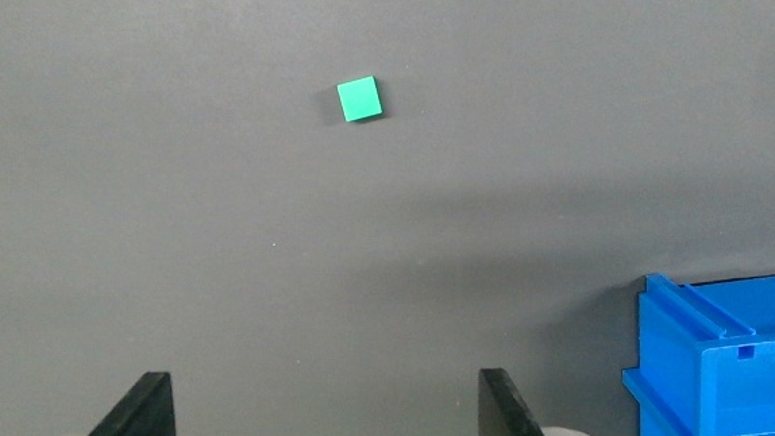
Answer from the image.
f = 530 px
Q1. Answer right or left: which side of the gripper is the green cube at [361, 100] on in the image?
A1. right

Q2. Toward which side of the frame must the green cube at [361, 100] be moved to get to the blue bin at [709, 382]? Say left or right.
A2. right

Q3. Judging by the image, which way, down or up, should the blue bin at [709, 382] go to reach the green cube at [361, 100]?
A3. up

